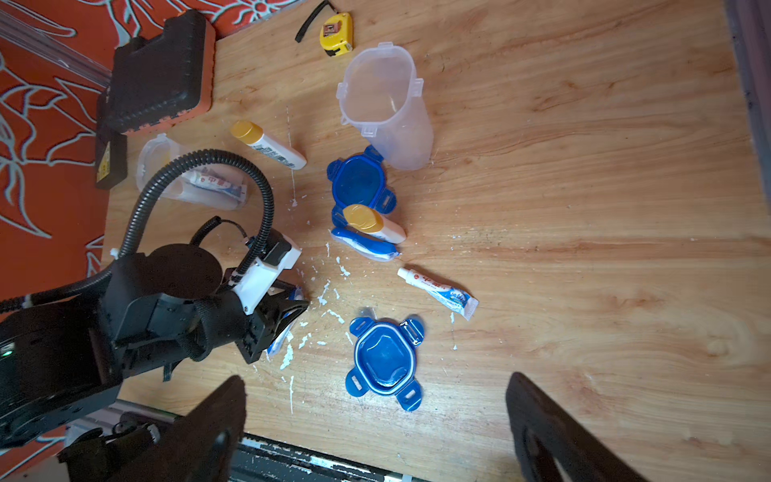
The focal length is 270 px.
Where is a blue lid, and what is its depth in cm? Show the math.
Position in the image: (384, 350)
Edge pixels: (354, 362), (415, 365)
Apparent span = sqrt((415 - 354)^2 + (365 - 362)^2) = 61 px
Real span ≈ 8.4 cm
Depth = focal length * real span / apparent span = 270 * 8.4 / 61 = 37.2 cm
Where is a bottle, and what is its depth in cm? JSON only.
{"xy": [245, 129], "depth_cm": 35.1}
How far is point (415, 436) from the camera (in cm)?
33.8
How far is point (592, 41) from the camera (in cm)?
32.2
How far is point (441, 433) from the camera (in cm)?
32.8
